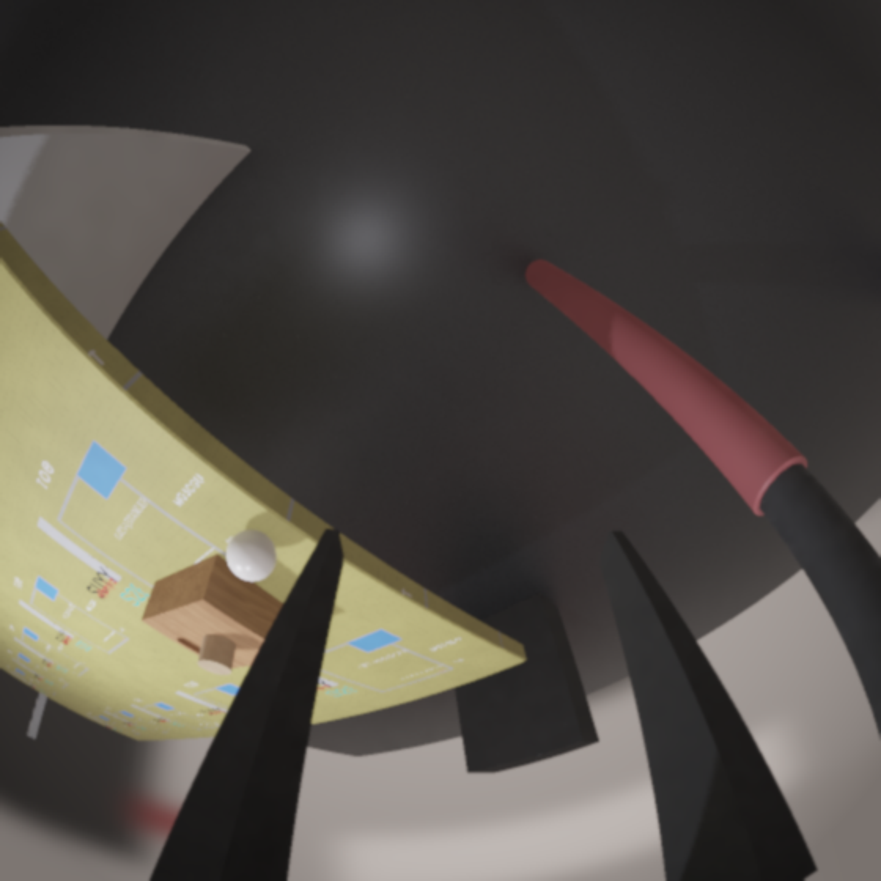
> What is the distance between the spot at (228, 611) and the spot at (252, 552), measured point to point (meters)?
0.082 metres
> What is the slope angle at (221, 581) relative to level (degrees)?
90 deg
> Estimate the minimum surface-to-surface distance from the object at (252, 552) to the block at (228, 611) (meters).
0.034 metres
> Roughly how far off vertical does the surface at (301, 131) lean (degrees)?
90 deg
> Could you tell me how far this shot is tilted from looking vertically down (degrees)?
36 deg
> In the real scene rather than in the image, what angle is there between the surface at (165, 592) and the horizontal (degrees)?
90 deg
